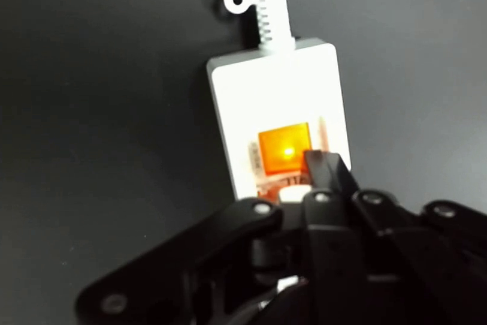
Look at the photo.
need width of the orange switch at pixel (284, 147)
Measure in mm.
That'd be about 21 millimeters.
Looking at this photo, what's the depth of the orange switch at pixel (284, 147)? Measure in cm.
Roughly 17.7 centimeters.
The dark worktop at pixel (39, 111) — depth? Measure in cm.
Roughly 19.5 centimeters.
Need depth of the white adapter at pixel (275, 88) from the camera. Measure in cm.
Maybe 17.1 centimeters.
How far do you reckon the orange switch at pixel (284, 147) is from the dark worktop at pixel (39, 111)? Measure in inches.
Just about 4.3 inches.
